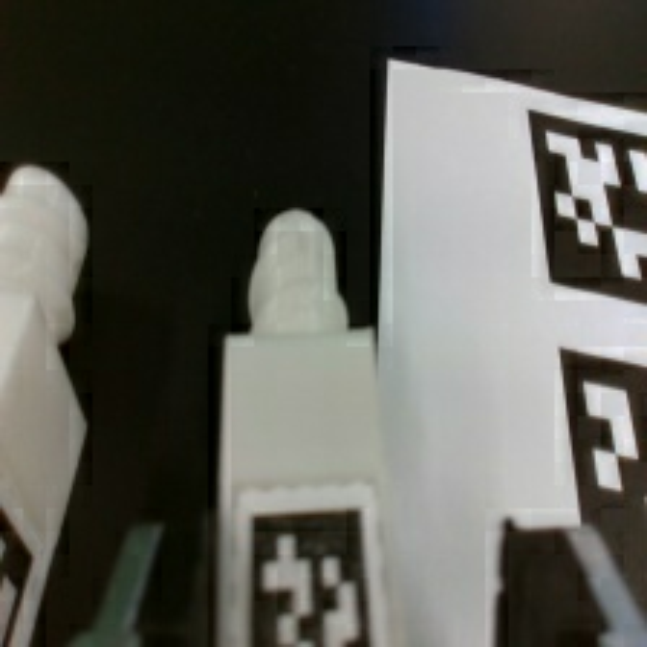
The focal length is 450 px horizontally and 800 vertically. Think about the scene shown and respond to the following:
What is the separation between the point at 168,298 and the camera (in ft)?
0.43

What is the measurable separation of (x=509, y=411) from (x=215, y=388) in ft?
0.26

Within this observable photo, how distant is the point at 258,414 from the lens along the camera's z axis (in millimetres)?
79

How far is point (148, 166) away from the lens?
0.495ft

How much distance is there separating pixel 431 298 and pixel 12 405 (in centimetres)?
10.6

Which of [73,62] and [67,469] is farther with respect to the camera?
[73,62]

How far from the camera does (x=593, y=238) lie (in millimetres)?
151

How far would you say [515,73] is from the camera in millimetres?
181

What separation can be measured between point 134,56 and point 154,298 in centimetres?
6.9

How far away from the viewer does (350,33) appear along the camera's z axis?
0.18 m

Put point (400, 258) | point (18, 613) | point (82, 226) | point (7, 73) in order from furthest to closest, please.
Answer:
point (7, 73) > point (400, 258) > point (82, 226) > point (18, 613)

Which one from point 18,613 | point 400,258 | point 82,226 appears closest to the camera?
point 18,613

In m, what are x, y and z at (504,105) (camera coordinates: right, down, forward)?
(0.067, -0.045, 0.174)

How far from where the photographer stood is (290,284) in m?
0.10

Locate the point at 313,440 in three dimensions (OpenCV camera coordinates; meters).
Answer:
(-0.003, 0.013, 0.083)

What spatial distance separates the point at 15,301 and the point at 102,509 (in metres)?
0.03

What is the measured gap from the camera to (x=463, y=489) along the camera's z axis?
11.7 cm

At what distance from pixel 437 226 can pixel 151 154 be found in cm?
9.6

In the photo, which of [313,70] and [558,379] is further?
[313,70]

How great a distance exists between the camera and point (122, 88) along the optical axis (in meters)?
0.16

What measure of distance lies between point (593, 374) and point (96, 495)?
134 millimetres

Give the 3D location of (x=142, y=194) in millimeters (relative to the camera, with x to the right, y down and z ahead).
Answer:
(-59, -22, 146)

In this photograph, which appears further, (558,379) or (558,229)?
(558,229)
